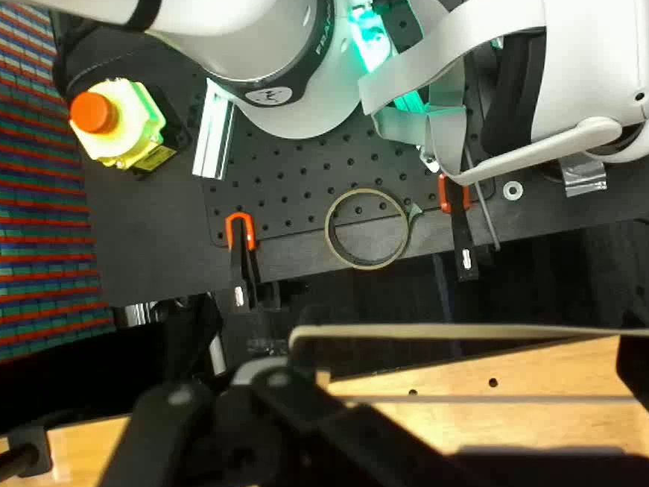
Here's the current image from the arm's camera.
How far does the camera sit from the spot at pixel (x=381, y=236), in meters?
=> The camera is 0.591 meters from the spot at pixel (x=381, y=236).
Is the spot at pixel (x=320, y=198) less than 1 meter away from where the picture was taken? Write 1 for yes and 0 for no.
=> 1
